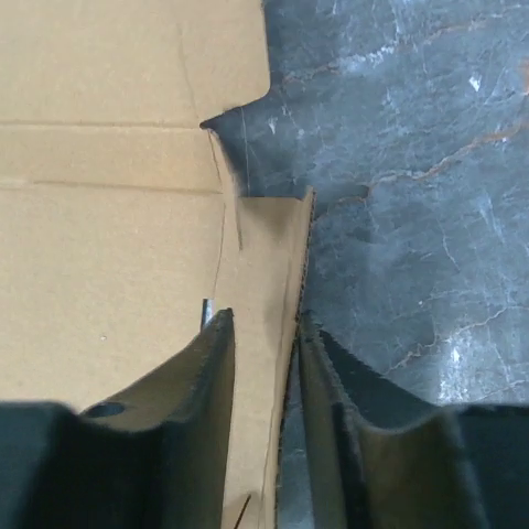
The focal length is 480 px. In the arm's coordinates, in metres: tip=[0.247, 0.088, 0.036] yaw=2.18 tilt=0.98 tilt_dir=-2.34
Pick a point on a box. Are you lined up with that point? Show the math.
Box: pixel (44, 230)
Going straight down, the gripper lands at: (284, 316)
Error right in the picture ~ -0.107 m
Error up in the picture ~ 0.034 m
Picture right, in the arm's axes = (cos(yaw), sin(yaw)) = (cos(2.18), sin(2.18)) = (-0.572, 0.820)
Picture up, in the arm's axes = (-sin(yaw), cos(yaw)) = (-0.820, -0.572)
Move = error right * picture right + error up * picture up = -0.107 * (-0.572, 0.820) + 0.034 * (-0.820, -0.572) = (0.033, -0.107) m
Goal = tip + move = (0.247, 0.088) + (0.033, -0.107) = (0.280, -0.019) m
Distance to move = sqrt(0.033**2 + (-0.107)**2) = 0.112 m
Lined up (within 0.02 m)? 0.112 >= 0.02, so no
